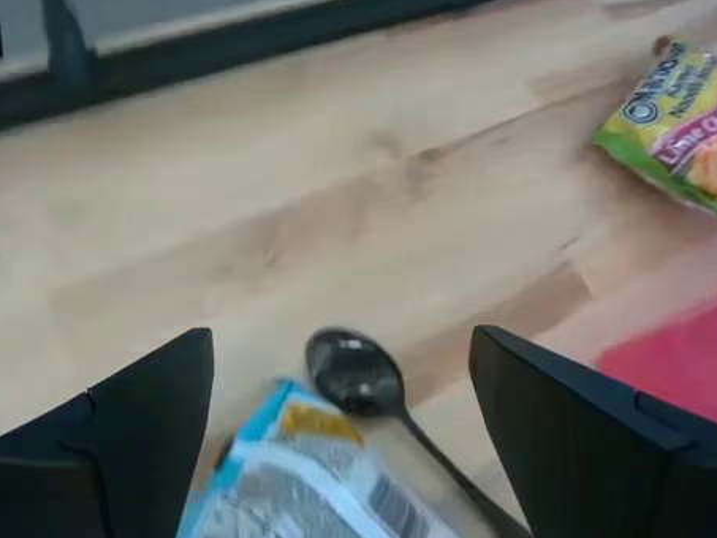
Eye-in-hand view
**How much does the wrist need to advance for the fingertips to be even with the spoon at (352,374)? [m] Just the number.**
0.134

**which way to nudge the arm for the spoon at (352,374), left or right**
right

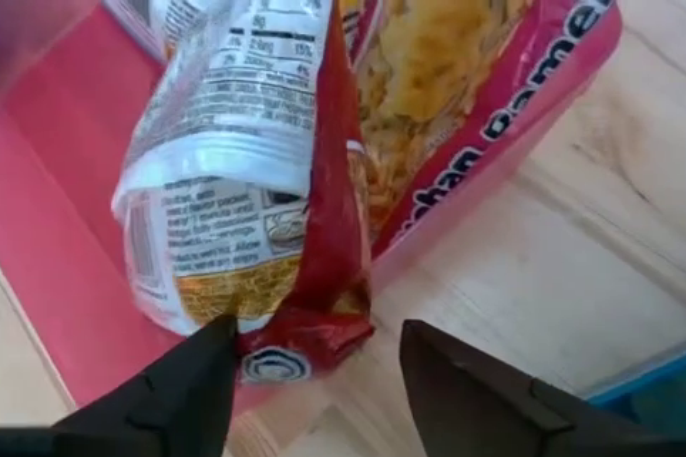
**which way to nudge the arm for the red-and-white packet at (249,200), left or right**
left

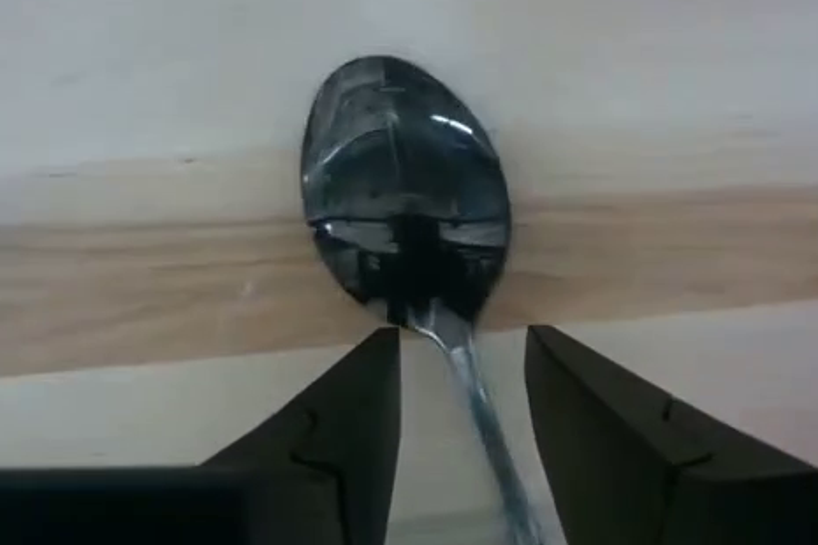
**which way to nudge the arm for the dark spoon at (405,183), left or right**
left

